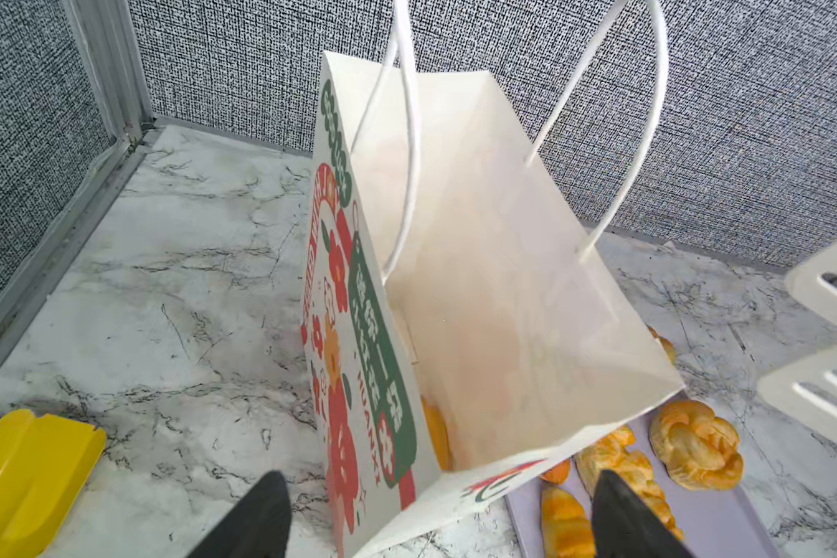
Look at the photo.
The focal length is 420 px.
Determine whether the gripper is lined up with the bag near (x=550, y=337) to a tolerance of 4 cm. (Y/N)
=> N
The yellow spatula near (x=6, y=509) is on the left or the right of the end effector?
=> left
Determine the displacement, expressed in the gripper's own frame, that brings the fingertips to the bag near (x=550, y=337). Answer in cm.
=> right 6.6, then down 5.7, then forward 12.9
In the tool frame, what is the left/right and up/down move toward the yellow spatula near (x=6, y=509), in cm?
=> left 28.2, then down 17.4
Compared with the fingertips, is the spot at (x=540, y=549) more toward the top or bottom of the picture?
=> bottom
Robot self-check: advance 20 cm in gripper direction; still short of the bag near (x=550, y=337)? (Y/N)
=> N
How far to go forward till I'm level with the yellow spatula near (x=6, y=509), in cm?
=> 11.7
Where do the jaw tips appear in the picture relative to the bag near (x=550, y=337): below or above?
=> below
